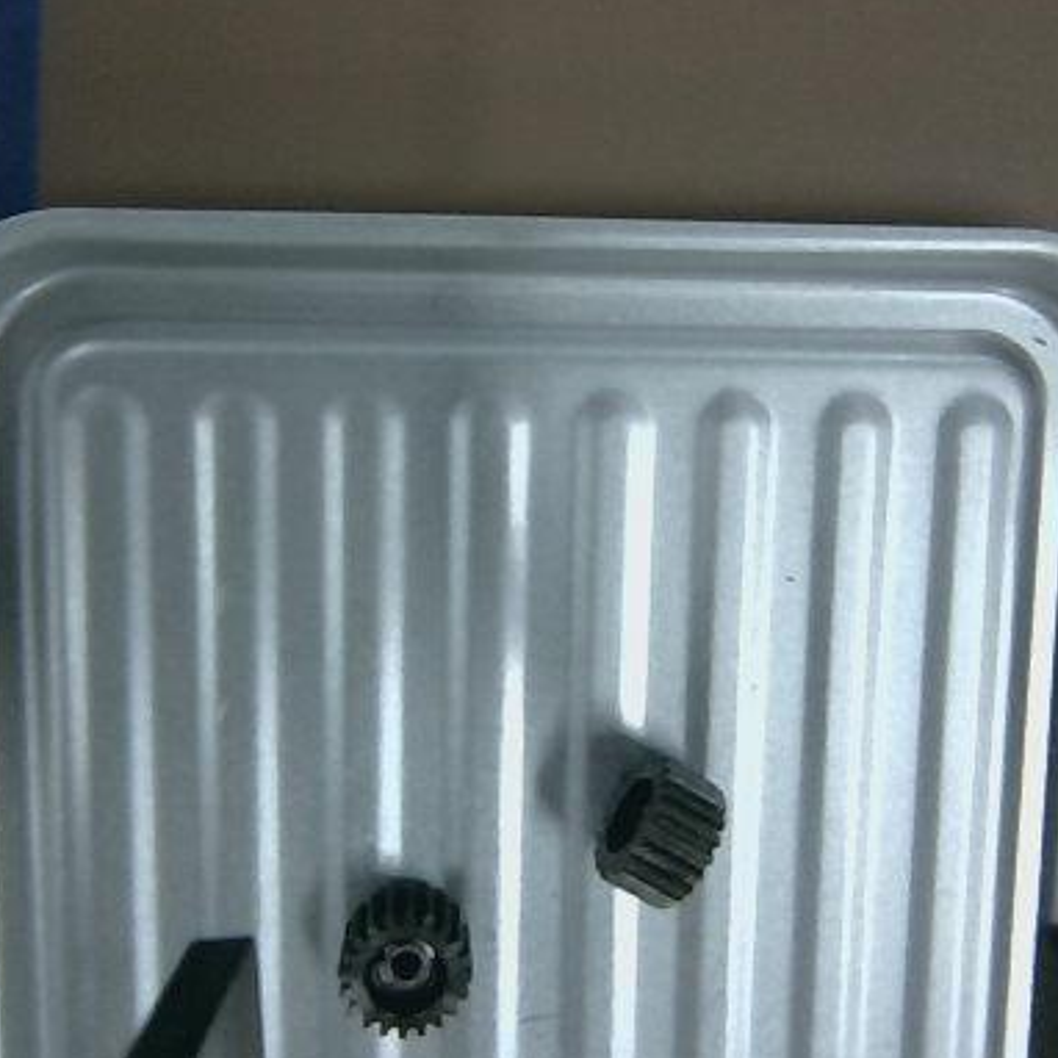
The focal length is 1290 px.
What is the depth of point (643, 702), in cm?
21.8
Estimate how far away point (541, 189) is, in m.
0.211
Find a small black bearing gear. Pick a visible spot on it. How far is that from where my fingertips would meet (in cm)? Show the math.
Where the fingertips would meet: pixel (637, 965), depth ≈ 16.0 cm
Small black bearing gear: pixel (405, 954), depth ≈ 21.2 cm
Ahead = object depth - fingertip depth = 21.2 - 16.0 = 5.2 cm
Right of the fingertips ≈ -3.4 cm
Down from the fingertips ≈ 1.7 cm
Distance = √(ahead² + right² + down²) = √(5.2² + (-3.4)² + 1.7²) = 6.4 cm
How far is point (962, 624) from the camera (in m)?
0.221
